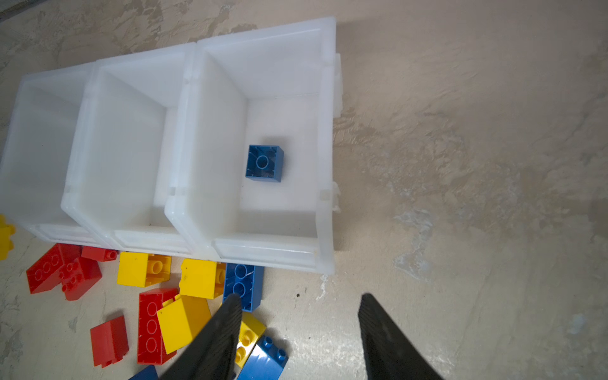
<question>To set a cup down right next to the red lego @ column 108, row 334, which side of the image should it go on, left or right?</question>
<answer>Left</answer>
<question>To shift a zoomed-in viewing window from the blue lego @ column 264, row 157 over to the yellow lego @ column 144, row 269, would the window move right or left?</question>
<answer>Left</answer>
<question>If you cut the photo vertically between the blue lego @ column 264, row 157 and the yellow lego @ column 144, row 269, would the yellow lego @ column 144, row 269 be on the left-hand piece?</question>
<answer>Yes</answer>
